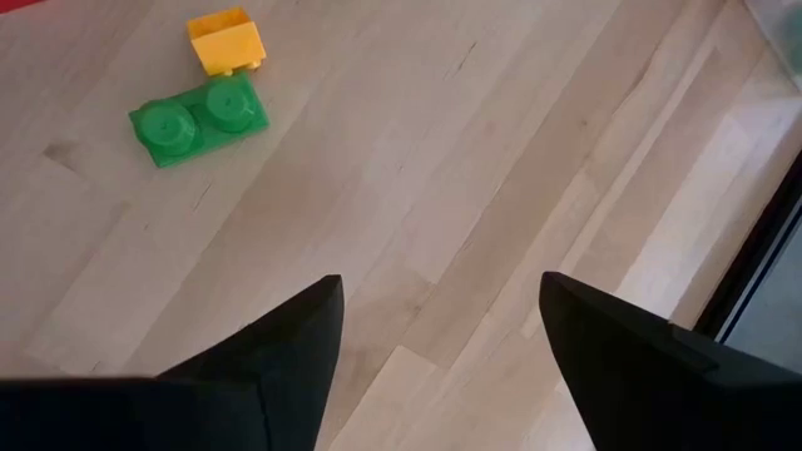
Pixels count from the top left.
in the picture, is the green brick located at (196, 120) down or up relative to the yellow block located at (223, 33)? down
Is the green brick located at (196, 120) more than 4.4 cm wide from edge to edge? Return a boolean. false
Assuming the camera doesn't move, which way should the green brick located at (196, 120) be pushed sideways so it sits in the horizontal centre of the image? right
